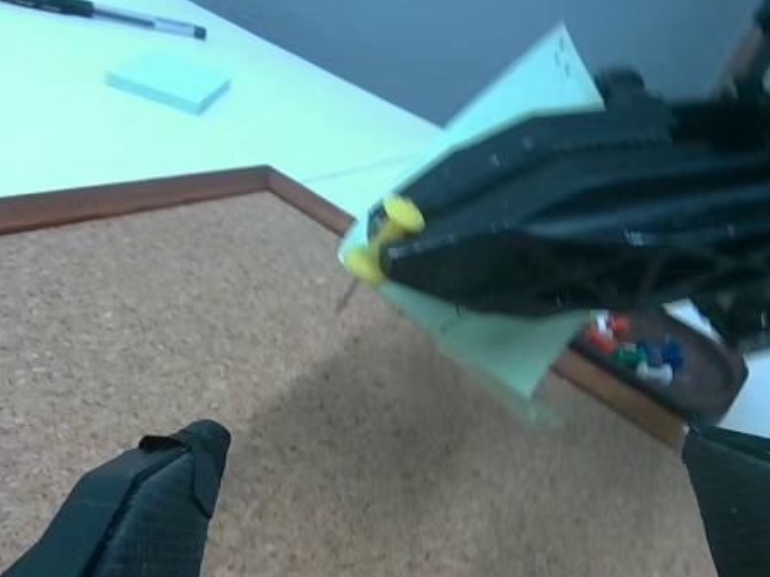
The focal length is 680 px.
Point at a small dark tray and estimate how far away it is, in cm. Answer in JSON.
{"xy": [704, 386], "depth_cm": 28.5}
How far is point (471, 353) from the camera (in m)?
0.132
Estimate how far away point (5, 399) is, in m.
0.150
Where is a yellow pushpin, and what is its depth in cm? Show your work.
Position in the image: (404, 221)
Edges: (359, 278), (412, 202)
Size in the image = sqrt((412 - 359)^2 + (278 - 202)^2) = 93 px
Actual size ≈ 1.5 cm
Distance = focal length * actual size / size in the image = 680 * 1.5 / 93 = 11.0 cm
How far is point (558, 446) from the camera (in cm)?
21.2
